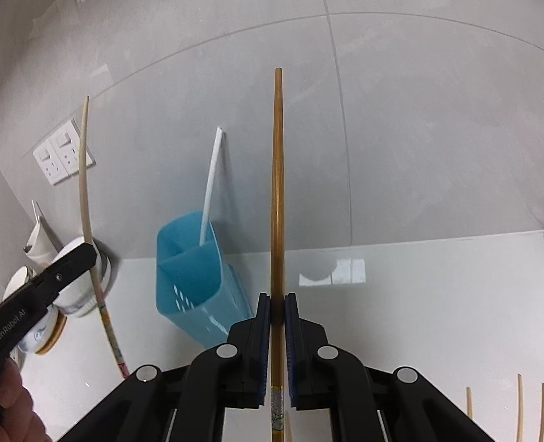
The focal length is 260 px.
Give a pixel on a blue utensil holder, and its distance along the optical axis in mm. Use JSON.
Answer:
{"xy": [190, 276], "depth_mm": 303}

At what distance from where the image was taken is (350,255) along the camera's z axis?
1.223 ft

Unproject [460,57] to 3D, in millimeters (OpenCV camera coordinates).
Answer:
(197, -181, 175)

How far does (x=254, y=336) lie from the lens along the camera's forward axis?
8.4 cm

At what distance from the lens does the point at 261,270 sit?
0.394 m

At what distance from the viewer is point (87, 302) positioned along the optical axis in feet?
1.287

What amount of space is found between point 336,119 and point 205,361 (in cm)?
26.3

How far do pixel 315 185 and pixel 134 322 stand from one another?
366 mm

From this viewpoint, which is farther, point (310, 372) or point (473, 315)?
point (473, 315)

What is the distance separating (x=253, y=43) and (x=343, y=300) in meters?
0.326

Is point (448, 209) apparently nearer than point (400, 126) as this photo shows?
No

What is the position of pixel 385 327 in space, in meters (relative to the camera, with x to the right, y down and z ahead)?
(0.141, 0.131, 0.276)

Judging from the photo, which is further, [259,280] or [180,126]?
[259,280]

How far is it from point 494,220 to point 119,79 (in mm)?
578

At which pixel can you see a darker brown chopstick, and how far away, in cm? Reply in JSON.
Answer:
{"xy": [277, 185], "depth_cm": 13.0}

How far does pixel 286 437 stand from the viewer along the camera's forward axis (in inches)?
8.02

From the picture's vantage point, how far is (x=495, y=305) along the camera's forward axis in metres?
0.239

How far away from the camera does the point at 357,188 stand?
0.315 m

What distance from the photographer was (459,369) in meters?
0.202
